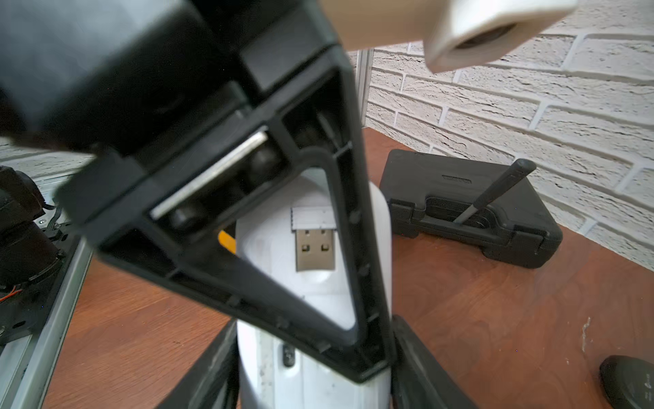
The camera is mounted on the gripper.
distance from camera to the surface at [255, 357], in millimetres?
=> 73 millimetres
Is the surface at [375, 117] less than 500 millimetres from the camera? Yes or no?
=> no
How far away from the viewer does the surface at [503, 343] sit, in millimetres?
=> 247 millimetres
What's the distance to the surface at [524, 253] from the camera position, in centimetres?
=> 30.8 centimetres
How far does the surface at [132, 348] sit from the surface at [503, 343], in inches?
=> 15.8 inches
